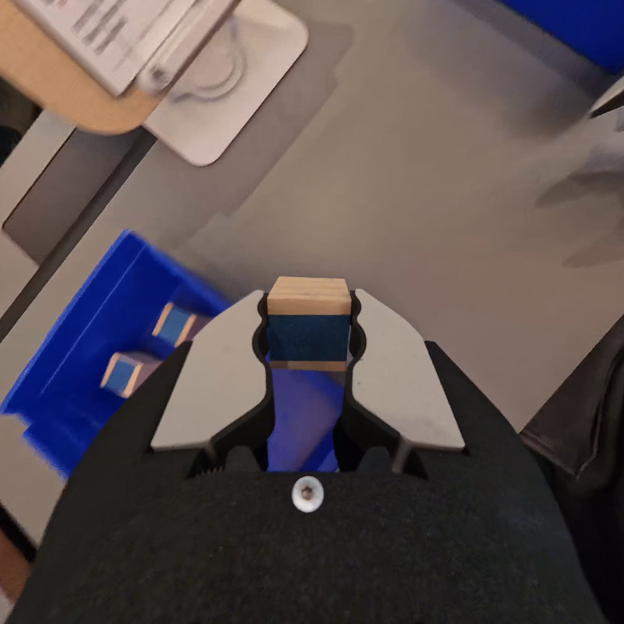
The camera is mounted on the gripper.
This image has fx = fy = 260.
Estimate the camera's range to the spot at (106, 326). Use inches.

11 inches.

how far between the spot at (106, 326) and the spot at (162, 433)
Use inches.

About 12 inches apart.

For this image, determine the depth of the spot at (500, 193). Use inches.

I'd say 12 inches.

Given 30 inches, is the spot at (205, 268) nearer the camera than that? Return a boolean.

True

